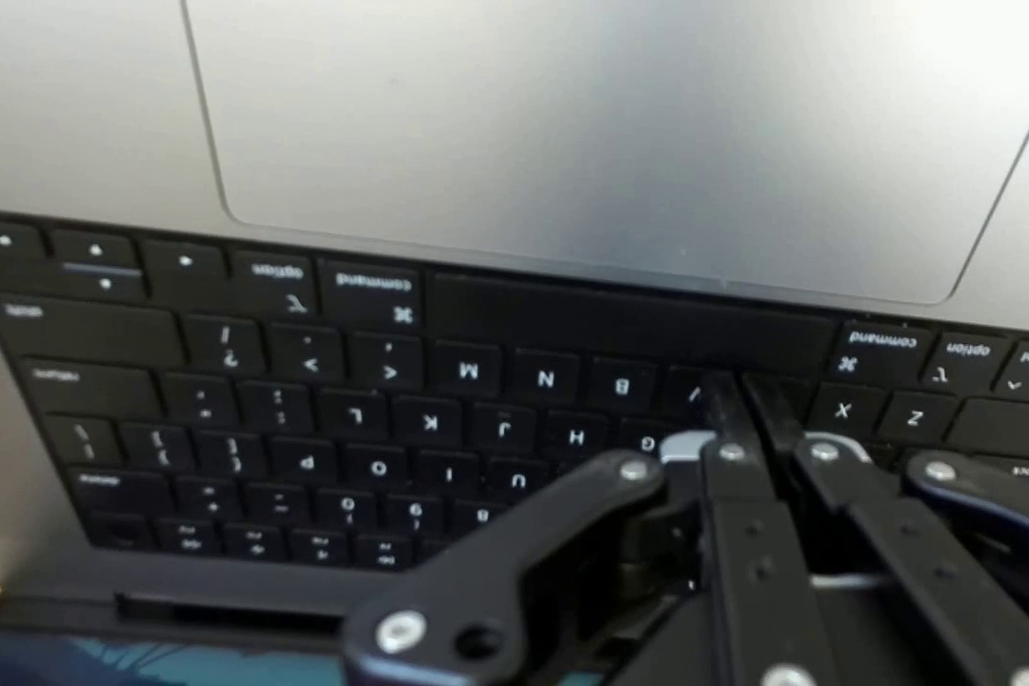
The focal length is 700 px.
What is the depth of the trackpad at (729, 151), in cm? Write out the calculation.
Real span ~ 16.0 cm
Opposite edges: (216, 151), (1017, 151)
Apparent span = 1017 - 216 = 801 px
Distance = focal length * real span / apparent span = 700 * 16.0 / 801 = 14.0 cm
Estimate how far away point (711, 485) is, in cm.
11.3
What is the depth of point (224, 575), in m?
0.22
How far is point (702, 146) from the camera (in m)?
0.14
